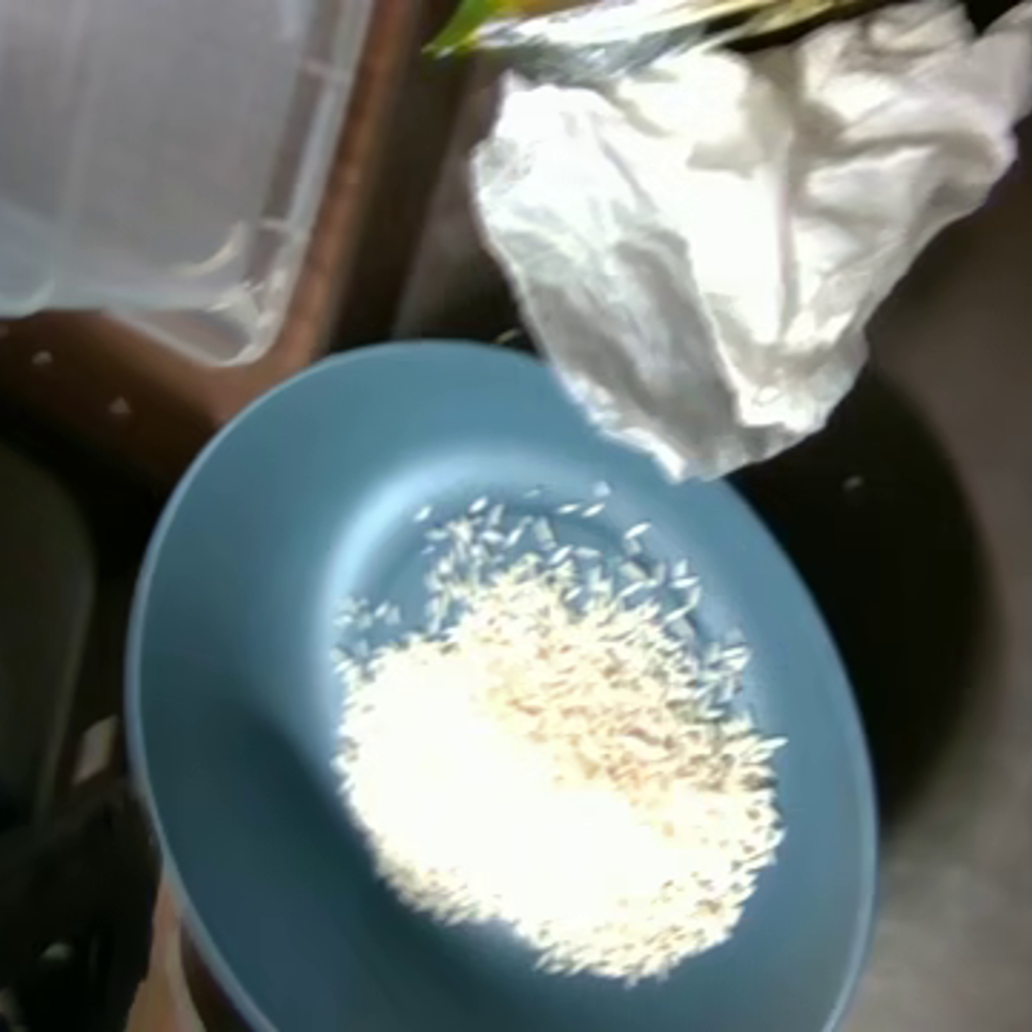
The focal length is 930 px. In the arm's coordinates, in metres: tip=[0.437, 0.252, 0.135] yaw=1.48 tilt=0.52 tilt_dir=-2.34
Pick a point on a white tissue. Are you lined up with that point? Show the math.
White tissue: pixel (715, 199)
Going straight down, the gripper lands at: (801, 639)
Offset right in the picture ≈ -0.018 m
Offset up in the picture ≈ 0.085 m
Picture right, in the arm's axes = (cos(yaw), sin(yaw)) = (cos(1.48), sin(1.48)) = (0.091, 0.996)
Picture up, in the arm's axes = (-sin(yaw), cos(yaw)) = (-0.996, 0.091)
Move = offset right × picture right + offset up × picture up = -0.018 × (0.091, 0.996) + 0.085 × (-0.996, 0.091) = (-0.086, -0.010) m
New position = tip + move = (0.437, 0.252) + (-0.086, -0.010) = (0.351, 0.242) m
Length of the move = √((-0.086)² + (-0.010)²) = 0.087 m
Lined up (within 0.02 m)? 0.087 ≥ 0.02, so no
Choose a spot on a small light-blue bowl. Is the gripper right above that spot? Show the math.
Small light-blue bowl: pixel (411, 428)
Going straight down, the gripper lands at: (801, 639)
Offset right in the picture ≈ -0.107 m
Offset up in the picture ≈ 0.039 m
Picture right, in the arm's axes = (cos(yaw), sin(yaw)) = (cos(1.48), sin(1.48)) = (0.091, 0.996)
Picture up, in the arm's axes = (-sin(yaw), cos(yaw)) = (-0.996, 0.091)
Move = offset right × picture right + offset up × picture up = -0.107 × (0.091, 0.996) + 0.039 × (-0.996, 0.091) = (-0.049, -0.103) m
New position = tip + move = (0.437, 0.252) + (-0.049, -0.103) = (0.388, 0.149) m
Length of the move = √((-0.049)² + (-0.103)²) = 0.114 m
Lined up (within 0.02 m)? 0.114 ≥ 0.02, so no
